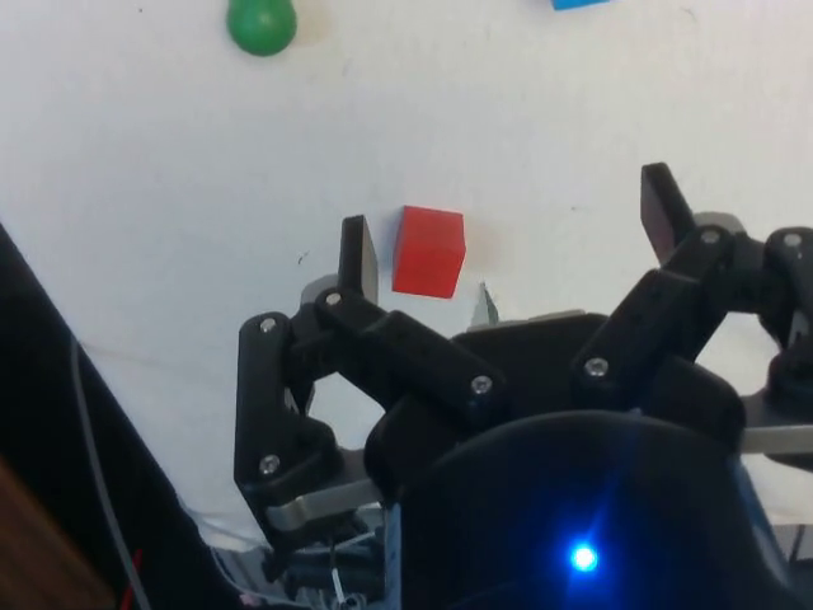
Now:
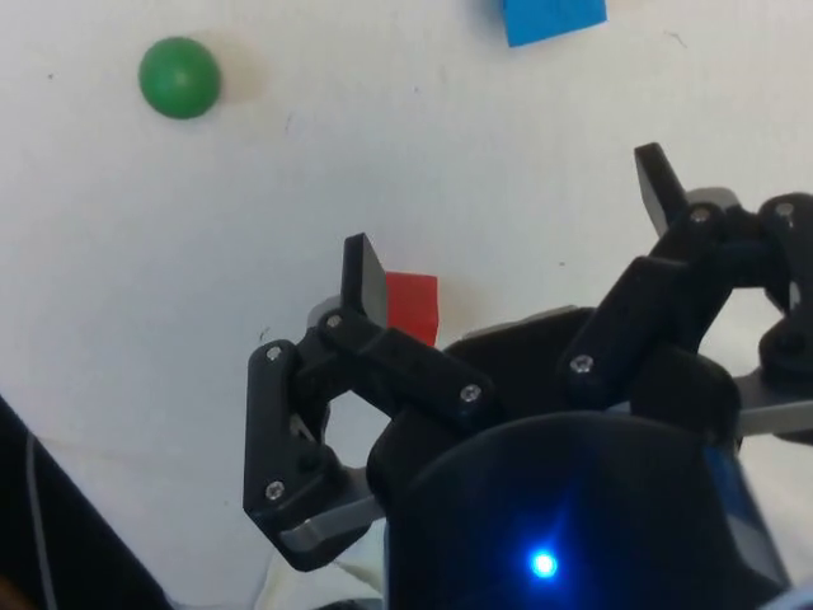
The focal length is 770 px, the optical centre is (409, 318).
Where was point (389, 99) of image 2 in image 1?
[439, 51]
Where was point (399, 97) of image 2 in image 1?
[448, 50]
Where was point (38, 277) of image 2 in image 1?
[102, 191]
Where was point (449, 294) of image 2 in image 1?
[473, 230]
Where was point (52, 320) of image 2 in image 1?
[109, 233]
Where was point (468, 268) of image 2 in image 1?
[489, 209]
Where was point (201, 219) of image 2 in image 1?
[258, 148]
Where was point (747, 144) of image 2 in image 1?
[742, 114]
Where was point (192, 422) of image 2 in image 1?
[224, 336]
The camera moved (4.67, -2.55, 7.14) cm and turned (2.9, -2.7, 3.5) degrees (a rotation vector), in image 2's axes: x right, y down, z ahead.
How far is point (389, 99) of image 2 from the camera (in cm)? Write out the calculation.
In image 1: (439, 51)
Lens distortion: small
Without the rotation = (439, 51) rotated by (-2.9, 2.7, -3.5) degrees = (460, 91)
Shift in x = 460 − 389 = 71 px
Pixels from centre = 460 − 409 = 51 px
Depth = (focal length × move right − pixels from centre × move ahead) ÷ shift = (770 × 4.67 − 51 × 7.14) ÷ 71 = (3595.9 − 364.14) ÷ 71 = 3231.76 ÷ 71 = 45.5 cm
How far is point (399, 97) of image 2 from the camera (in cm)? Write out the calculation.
In image 1: (448, 50)
Lens distortion: small
Without the rotation = (448, 50) rotated by (-2.9, 2.7, -3.5) degrees = (468, 89)
Shift in x = 468 − 399 = 69 px
Pixels from centre = 468 − 409 = 59 px
Depth = (focal length × move right − pixels from centre × move ahead) ÷ shift = (770 × 4.67 − 59 × 7.14) ÷ 69 = (3595.9 − 421.26) ÷ 69 = 3174.64 ÷ 69 = 46.0 cm
